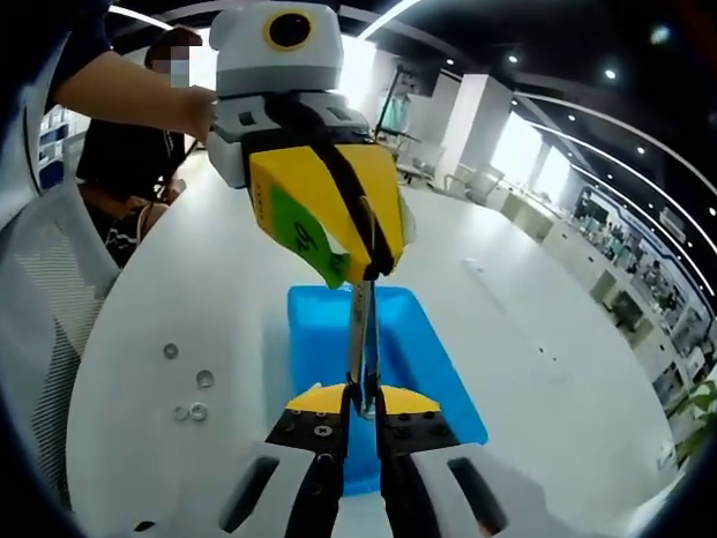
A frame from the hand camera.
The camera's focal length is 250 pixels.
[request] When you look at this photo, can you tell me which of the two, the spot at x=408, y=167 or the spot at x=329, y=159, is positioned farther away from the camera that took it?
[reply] the spot at x=408, y=167
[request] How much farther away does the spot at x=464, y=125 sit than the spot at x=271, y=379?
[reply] 296.9 cm
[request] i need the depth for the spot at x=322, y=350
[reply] 22.0 cm
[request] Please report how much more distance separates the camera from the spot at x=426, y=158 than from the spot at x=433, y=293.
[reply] 277.2 cm
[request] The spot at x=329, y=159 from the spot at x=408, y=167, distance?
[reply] 338.6 cm
